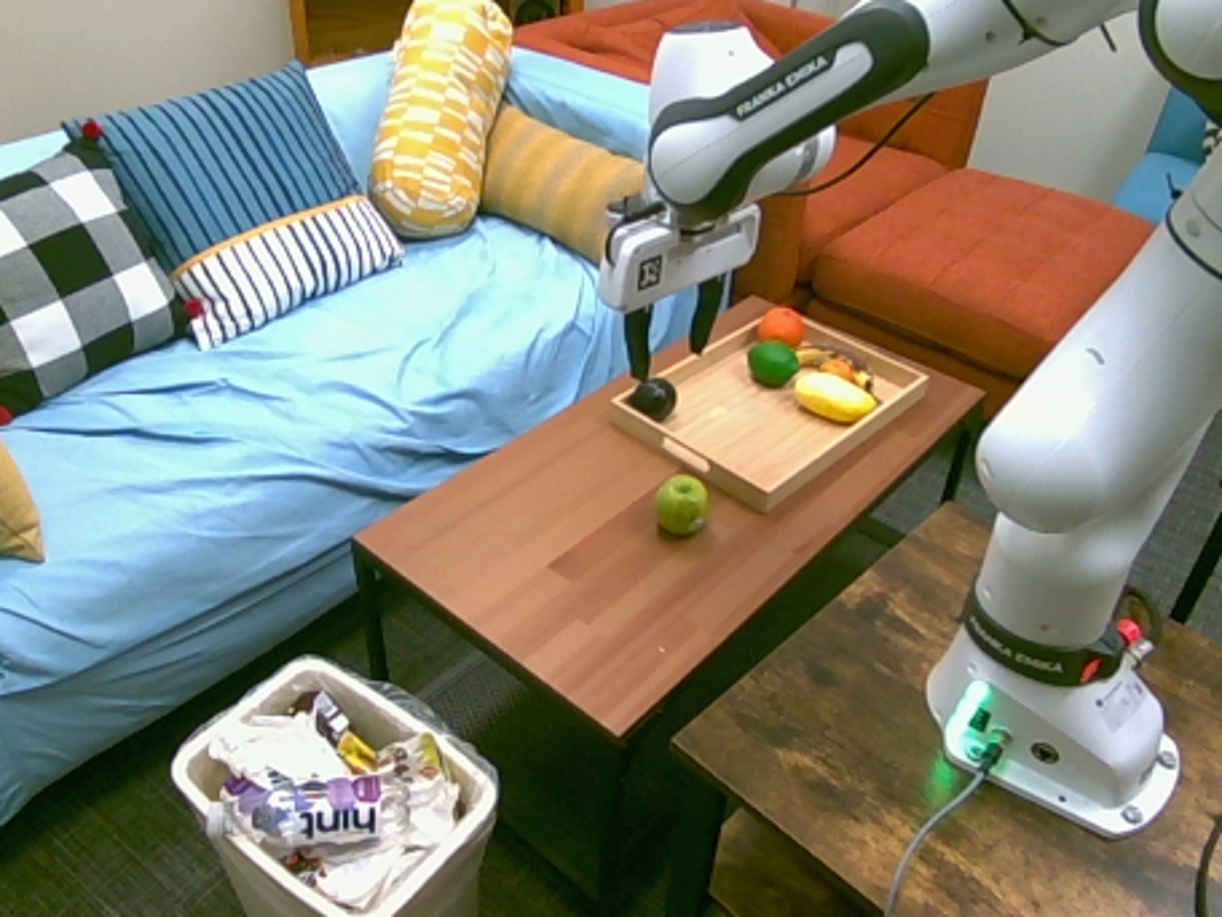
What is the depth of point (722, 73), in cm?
93.2
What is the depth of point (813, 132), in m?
0.797
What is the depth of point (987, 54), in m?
0.737
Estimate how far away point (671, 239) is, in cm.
102.6
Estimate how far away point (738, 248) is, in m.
1.105
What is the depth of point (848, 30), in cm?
75.1
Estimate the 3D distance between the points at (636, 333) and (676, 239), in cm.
10.6
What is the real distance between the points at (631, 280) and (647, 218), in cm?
6.0
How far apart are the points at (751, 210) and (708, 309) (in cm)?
11.4
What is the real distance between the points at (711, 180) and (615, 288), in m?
0.187
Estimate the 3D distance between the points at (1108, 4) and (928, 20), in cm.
11.0
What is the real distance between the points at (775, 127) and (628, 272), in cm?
23.5
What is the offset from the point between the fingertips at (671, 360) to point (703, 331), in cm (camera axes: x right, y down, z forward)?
3.5, -3.2, 0.4
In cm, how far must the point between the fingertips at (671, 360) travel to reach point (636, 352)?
5.9
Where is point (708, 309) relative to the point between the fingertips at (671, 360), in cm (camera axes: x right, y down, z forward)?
3.8, -5.3, -1.2
